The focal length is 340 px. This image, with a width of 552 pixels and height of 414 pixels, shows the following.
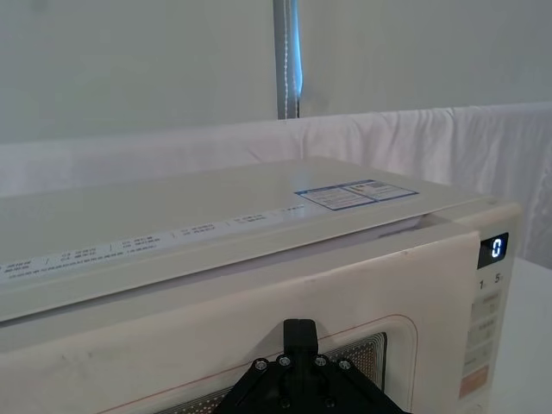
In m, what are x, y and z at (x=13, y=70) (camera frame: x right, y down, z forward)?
(-0.454, -0.235, 0.581)

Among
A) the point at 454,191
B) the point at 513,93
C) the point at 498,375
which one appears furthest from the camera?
the point at 513,93

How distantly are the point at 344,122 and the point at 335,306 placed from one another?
18.45 inches

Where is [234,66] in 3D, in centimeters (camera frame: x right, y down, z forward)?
(-9.6, -30.4, 73.5)

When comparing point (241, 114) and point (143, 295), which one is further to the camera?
point (241, 114)

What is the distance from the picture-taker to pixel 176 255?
20.0 centimetres

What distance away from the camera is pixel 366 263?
0.617 ft

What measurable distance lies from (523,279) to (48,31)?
3.154 feet

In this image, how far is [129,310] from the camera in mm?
163

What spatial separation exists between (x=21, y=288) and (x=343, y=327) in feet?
0.565

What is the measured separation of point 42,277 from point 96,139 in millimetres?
322

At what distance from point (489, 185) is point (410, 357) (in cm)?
74.9

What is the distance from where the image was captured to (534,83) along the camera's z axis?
1.160 m

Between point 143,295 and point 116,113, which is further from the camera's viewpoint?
point 116,113

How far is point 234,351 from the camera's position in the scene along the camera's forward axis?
17.2 centimetres

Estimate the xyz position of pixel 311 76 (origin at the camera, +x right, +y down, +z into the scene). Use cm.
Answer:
(8.0, -31.5, 81.8)

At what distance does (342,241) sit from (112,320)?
0.443 ft

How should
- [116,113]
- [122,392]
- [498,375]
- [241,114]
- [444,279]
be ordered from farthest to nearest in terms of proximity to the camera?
1. [241,114]
2. [116,113]
3. [498,375]
4. [444,279]
5. [122,392]

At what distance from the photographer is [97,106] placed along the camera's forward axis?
648mm

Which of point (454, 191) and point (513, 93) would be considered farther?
point (513, 93)

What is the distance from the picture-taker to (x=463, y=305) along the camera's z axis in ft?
0.768

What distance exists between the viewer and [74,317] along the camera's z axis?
0.525 feet

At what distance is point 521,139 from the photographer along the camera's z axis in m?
0.827
